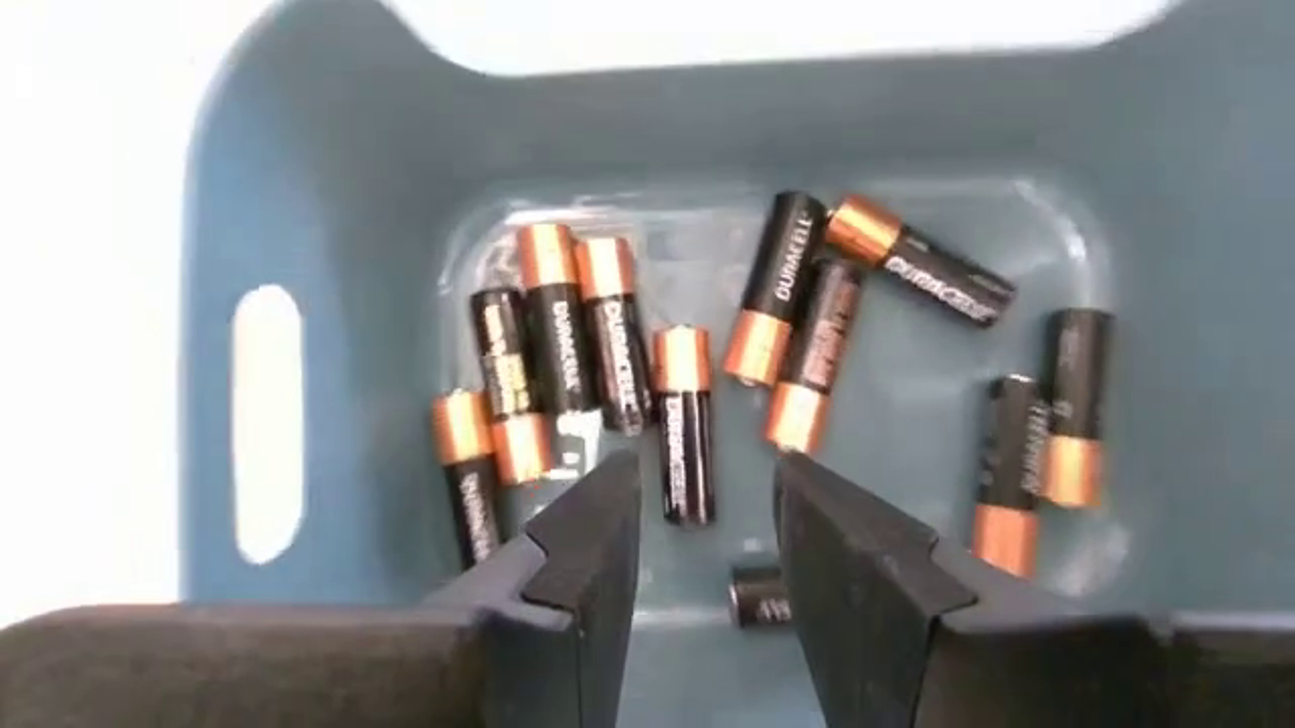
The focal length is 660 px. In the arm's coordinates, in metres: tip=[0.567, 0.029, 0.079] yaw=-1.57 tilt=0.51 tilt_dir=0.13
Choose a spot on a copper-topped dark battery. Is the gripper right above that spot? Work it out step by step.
Copper-topped dark battery: at (519, 423)
Going straight down, the gripper lands at: (712, 482)
Gap right in the image ≈ -0.048 m
Gap up in the image ≈ 0.015 m
Image right, in the arm's axes = (cos(yaw), sin(yaw)) = (cos(-1.57), sin(-1.57)) = (0.001, -1.000)
Image up, in the arm's axes = (-sin(yaw), cos(yaw)) = (1.000, 0.001)
Move = gap right × image right + gap up × image up = -0.048 × (0.001, -1.000) + 0.015 × (1.000, 0.001) = (0.015, 0.048) m
New position = tip + move = (0.567, 0.029) + (0.015, 0.048) = (0.582, 0.077) m
Length of the move = √(0.015² + 0.048²) = 0.050 m
Lined up (within 0.02 m)? 0.050 ≥ 0.02, so no
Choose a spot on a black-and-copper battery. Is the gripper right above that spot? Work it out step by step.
Black-and-copper battery: at (871, 233)
Going straight down, the gripper lands at: (712, 482)
Gap right in the image ≈ 0.041 m
Gap up in the image ≈ 0.061 m
Image right, in the arm's axes = (cos(yaw), sin(yaw)) = (cos(-1.57), sin(-1.57)) = (0.001, -1.000)
Image up, in the arm's axes = (-sin(yaw), cos(yaw)) = (1.000, 0.001)
Move = gap right × image right + gap up × image up = 0.041 × (0.001, -1.000) + 0.061 × (1.000, 0.001) = (0.061, -0.041) m
New position = tip + move = (0.567, 0.029) + (0.061, -0.041) = (0.628, -0.012) m
Length of the move = √(0.061² + (-0.041)²) = 0.073 m
Lined up (within 0.02 m)? 0.073 ≥ 0.02, so no
